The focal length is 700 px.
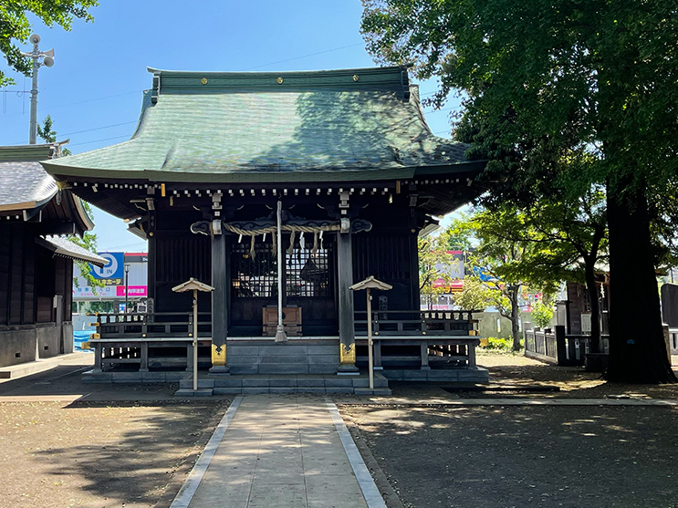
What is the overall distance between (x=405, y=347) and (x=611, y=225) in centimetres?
577

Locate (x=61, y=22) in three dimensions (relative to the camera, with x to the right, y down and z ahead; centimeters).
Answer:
(-488, -408, 1171)

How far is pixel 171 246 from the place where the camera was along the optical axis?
58.2 feet

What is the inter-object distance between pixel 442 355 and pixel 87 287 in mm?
51650

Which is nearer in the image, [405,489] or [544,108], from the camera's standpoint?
[405,489]

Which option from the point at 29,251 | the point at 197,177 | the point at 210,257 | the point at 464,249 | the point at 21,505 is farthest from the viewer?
the point at 464,249

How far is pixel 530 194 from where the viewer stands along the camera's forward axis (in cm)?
1760

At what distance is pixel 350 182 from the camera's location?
1538 cm

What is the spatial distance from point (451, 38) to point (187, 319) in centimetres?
924

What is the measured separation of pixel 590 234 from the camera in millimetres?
19599

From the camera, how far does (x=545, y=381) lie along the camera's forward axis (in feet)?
59.1

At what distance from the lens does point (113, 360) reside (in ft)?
53.7

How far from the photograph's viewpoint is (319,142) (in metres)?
18.3

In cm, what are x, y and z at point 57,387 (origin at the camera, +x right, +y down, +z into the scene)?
(-642, 304, 1560)

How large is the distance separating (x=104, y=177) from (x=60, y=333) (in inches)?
490

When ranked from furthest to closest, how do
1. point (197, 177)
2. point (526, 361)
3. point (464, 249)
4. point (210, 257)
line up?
point (464, 249), point (526, 361), point (210, 257), point (197, 177)

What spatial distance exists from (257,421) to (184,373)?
18.2 ft

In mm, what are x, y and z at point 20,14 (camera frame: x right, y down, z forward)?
(-5320, -4011, 11045)

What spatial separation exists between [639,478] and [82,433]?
23.7 feet

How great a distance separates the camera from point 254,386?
1472cm

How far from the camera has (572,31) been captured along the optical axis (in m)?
10.0

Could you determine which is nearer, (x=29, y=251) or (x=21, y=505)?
(x=21, y=505)

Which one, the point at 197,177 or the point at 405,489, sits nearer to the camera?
the point at 405,489
